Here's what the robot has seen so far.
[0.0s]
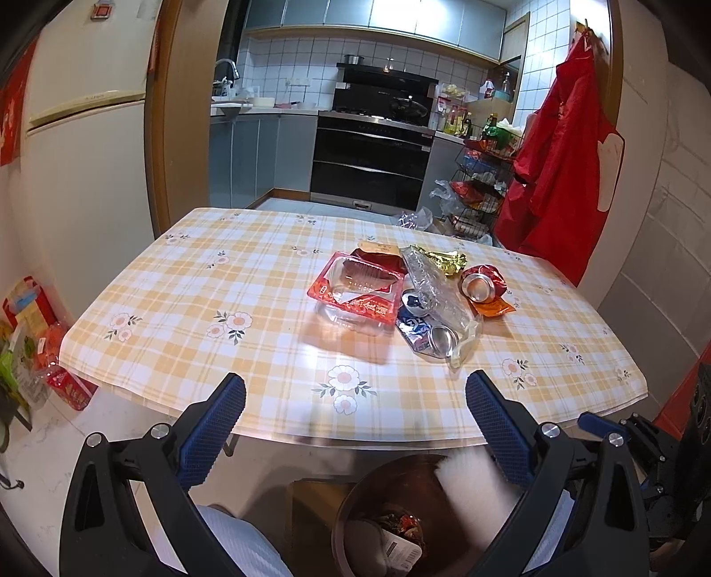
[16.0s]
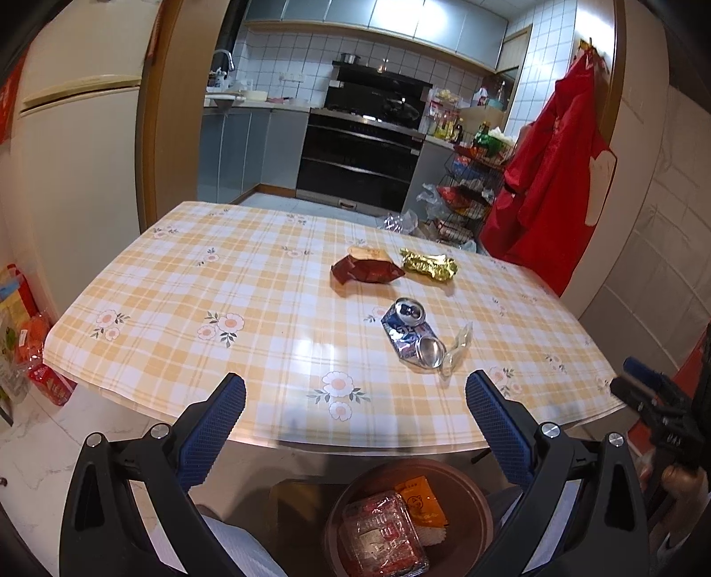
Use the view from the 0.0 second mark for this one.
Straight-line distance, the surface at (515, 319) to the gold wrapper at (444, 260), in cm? 20.1
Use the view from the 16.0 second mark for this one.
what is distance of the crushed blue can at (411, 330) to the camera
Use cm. 41.6
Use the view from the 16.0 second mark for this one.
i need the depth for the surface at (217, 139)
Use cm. 118.3
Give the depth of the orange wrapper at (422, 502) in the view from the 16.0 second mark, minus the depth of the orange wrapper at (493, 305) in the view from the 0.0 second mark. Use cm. -10.1
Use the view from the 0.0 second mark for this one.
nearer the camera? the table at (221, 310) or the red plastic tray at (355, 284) table
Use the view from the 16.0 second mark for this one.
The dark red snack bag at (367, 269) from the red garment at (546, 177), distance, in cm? 69.9
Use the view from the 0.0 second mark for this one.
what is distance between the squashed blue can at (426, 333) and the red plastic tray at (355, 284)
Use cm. 16.2
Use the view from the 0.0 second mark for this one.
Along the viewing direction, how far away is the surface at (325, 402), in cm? 29.3
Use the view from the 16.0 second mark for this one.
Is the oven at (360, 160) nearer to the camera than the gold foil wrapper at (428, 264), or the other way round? gold foil wrapper
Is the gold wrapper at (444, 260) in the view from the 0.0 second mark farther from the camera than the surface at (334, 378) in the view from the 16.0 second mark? Yes.
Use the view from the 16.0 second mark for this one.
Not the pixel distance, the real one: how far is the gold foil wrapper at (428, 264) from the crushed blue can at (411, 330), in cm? 24.5
